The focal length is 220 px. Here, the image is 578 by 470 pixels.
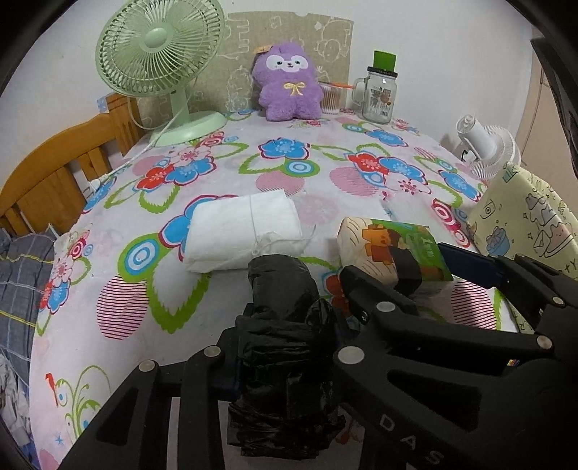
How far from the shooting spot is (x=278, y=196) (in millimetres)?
182

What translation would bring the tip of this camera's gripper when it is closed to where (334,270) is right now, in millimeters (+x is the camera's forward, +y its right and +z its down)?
(34, 33, -22)

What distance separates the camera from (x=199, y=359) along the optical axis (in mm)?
67

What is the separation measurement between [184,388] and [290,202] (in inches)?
6.07

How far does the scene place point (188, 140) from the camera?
34.4cm

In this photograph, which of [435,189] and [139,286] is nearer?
[139,286]

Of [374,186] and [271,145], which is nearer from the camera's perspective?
[374,186]

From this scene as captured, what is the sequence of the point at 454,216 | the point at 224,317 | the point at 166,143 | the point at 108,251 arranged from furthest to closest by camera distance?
the point at 166,143 → the point at 454,216 → the point at 108,251 → the point at 224,317

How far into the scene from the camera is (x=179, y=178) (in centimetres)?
25.3

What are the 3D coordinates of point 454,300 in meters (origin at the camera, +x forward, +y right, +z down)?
(0.144, 0.135, 0.039)

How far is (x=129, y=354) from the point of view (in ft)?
0.370

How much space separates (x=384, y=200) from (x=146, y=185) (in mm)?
303

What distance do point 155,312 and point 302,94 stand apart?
1.473ft

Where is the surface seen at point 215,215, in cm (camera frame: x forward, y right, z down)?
(16.9, -6.1, -3.0)

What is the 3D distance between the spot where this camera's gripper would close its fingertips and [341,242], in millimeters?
55

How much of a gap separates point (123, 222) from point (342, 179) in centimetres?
26.0

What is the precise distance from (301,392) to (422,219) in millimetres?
211

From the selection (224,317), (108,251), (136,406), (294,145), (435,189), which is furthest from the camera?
(294,145)

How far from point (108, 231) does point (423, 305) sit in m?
0.317

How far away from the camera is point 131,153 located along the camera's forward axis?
34.0 cm

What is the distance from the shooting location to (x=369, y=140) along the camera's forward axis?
34.5 centimetres

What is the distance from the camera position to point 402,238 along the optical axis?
0.433 ft

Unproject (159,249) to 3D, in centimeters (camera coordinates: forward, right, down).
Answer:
(17.5, -11.8, -0.3)

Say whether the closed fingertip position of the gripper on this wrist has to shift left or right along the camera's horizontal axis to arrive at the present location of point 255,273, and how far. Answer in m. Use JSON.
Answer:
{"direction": "left", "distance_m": 0.019}

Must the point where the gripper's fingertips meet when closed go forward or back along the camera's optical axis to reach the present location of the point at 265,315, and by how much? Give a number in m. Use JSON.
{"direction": "back", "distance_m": 0.040}

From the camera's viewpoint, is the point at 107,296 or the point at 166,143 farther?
the point at 166,143

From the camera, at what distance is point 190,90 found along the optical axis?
0.401 metres
